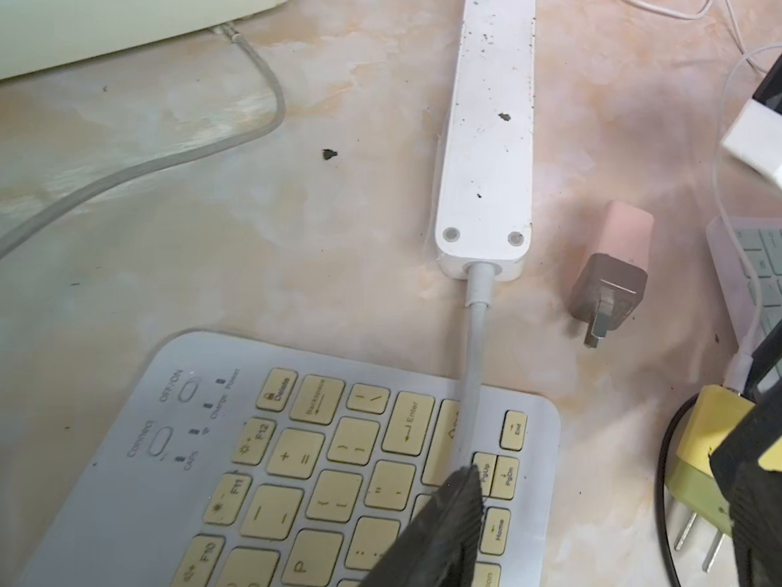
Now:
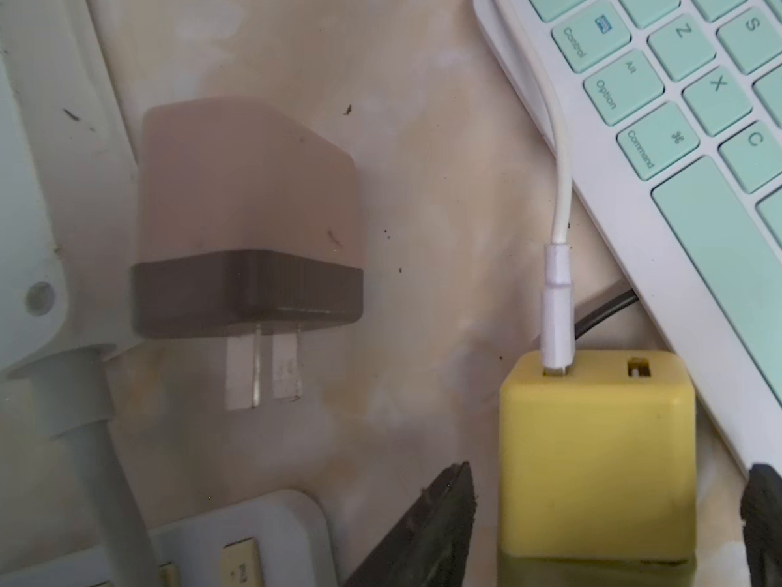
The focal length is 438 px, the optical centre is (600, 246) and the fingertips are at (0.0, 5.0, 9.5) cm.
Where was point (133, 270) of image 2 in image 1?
[588, 253]
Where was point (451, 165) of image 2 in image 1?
[671, 284]
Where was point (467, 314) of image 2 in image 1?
[656, 353]
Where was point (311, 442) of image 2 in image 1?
[562, 380]
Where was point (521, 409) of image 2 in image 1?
[714, 397]
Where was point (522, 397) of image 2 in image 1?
[718, 391]
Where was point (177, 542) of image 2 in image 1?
[478, 396]
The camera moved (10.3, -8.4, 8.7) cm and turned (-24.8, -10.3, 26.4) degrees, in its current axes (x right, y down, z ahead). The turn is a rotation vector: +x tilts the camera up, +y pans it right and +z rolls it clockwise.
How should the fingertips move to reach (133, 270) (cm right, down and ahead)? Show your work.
Same point in image 1: (588, 253)
Lens distortion: small
With the camera's turn undone = (588, 253) rotated by (24.8, 10.3, -26.4) degrees = (626, 44)
Parallax in x = 626 - 133 = 493 px
Pixels from centre = 626 - 600 = 26 px
Depth = (focal length * move right - pixels from centre * move ahead) / parallax = (438 * 10.3 - 26 * 8.7) / 493 = (4511.4 - 226.2) / 493 = 4285.2 / 493 = 8.7 cm
Right of the camera = (x - centre x) * depth / focal length = (133 - 600) * 8.7 / 438 = -9.3 cm
Down from the camera = (y - centre y) * depth / focal length = (270 - 246) * 8.7 / 438 = 0.5 cm
From the fingertips = (right, down, depth) - fingertips = (-9.3, 0.5, 8.7) - (0.0, 5.0, 9.5) = (-9.3, -4.5, -0.8) cm
Is that point where the fingertips would close? no
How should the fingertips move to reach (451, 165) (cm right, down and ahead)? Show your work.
Same point in image 1: (671, 284)
Lens distortion: small
With the camera's turn undone = (671, 284) rotated by (24.8, 10.3, -26.4) degrees = (726, 30)
Parallax in x = 726 - 451 = 275 px
Pixels from centre = 726 - 600 = 126 px
Depth = (focal length * move right - pixels from centre * move ahead) / parallax = (438 * 10.3 - 126 * 8.7) / 275 = (4511.4 - 1096.2) / 275 = 3415.2 / 275 = 12.4 cm
Right of the camera ~ -4.2 cm
Down from the camera ~ -2.1 cm
From the fingertips = (right, down, depth) - fingertips = (-4.2, -2.1, 12.4) - (0.0, 5.0, 9.5) = (-4.2, -7.1, 2.9) cm
Is that point where the fingertips would close? no
